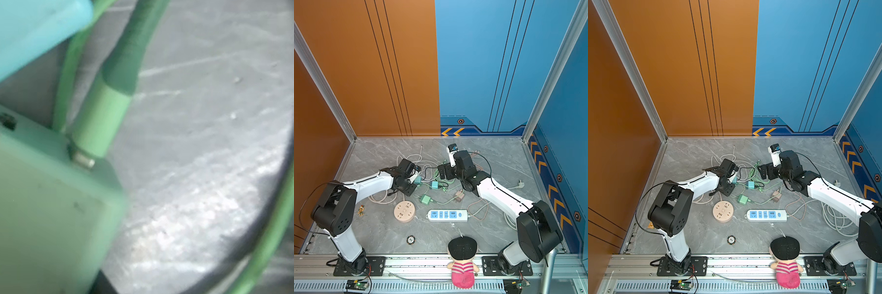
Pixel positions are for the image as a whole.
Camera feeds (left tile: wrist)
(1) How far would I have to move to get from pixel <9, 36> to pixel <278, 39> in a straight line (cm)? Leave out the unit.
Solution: 6.8
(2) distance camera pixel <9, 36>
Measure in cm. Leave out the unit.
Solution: 7.4
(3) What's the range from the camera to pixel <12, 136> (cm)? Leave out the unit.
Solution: 8.0
